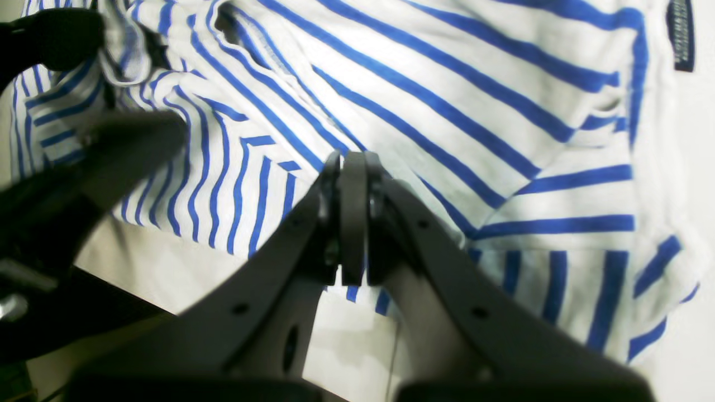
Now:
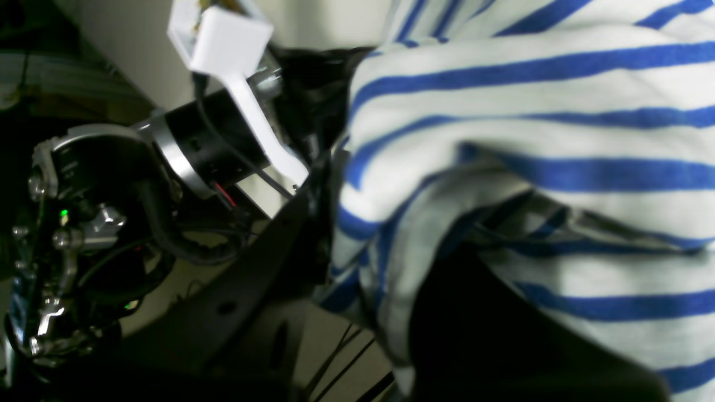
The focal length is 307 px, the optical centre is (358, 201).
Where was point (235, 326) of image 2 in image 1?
on the gripper
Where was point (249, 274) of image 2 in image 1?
on the gripper
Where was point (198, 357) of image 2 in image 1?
on the gripper
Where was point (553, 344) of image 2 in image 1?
on the gripper
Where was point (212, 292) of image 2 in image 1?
on the gripper
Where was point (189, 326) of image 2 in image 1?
on the gripper
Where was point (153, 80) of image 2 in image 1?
out of view
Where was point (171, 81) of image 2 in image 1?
out of view
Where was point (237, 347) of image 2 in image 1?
on the gripper
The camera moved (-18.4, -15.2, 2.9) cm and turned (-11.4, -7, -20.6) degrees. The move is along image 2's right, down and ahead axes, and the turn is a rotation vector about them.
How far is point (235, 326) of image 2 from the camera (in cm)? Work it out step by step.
Match in image 1: it moves with the camera, so can't triangulate
Estimated depth ≈ 5.3 cm
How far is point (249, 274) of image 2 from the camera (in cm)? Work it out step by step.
Match in image 1: it moves with the camera, so can't triangulate
Estimated depth ≈ 6.6 cm
